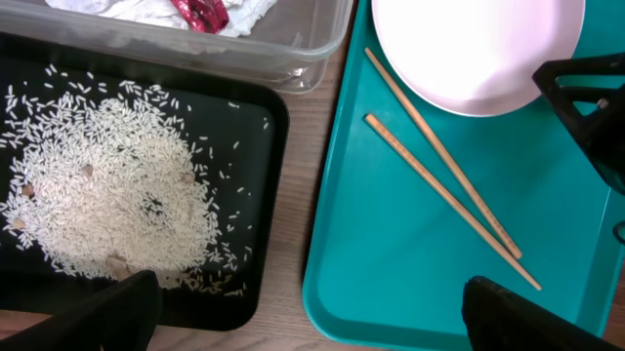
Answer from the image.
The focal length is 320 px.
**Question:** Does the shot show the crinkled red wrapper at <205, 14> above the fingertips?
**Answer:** Yes.

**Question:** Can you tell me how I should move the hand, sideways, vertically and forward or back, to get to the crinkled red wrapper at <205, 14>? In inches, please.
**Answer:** 3.0 in to the left, 3.0 in up and 7.1 in forward to get there.

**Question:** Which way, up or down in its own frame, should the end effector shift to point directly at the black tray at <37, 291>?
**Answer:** In the end effector's frame, the vertical direction toward the black tray at <37, 291> is down.

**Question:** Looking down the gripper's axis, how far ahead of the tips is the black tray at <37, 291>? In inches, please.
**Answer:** That'd be 4.4 in.

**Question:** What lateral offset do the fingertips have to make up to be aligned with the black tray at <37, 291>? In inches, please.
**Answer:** Roughly 8.6 in to the left for the black tray at <37, 291>.

